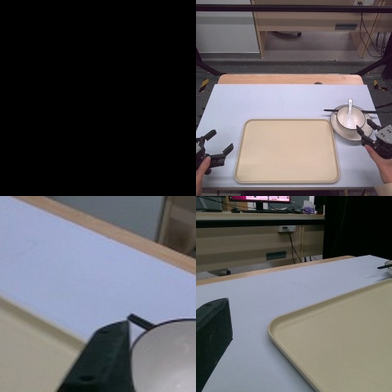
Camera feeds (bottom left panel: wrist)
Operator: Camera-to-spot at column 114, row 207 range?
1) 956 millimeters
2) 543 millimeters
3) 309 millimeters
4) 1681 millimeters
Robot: 4
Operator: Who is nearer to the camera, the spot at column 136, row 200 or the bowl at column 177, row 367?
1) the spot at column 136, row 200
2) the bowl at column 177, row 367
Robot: 2
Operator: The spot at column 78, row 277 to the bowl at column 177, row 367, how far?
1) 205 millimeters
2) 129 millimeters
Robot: 1
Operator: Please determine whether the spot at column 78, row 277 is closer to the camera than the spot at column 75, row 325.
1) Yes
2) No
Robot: 2
